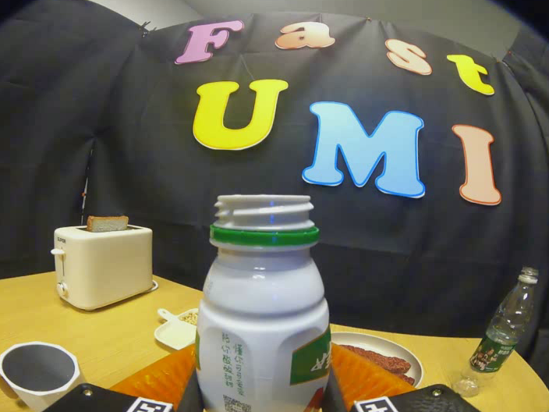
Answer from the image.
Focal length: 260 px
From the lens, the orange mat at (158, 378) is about 7.7 centimeters away.
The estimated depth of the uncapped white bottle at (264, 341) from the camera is 7.0 centimeters.
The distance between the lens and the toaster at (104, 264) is 40.8 centimeters.
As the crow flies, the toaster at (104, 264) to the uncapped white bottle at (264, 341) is 47.7 centimeters.
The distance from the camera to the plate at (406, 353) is 30.6 centimeters.
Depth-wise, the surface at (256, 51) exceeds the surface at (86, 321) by 52.0 centimeters.
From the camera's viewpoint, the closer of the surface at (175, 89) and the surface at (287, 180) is the surface at (287, 180).
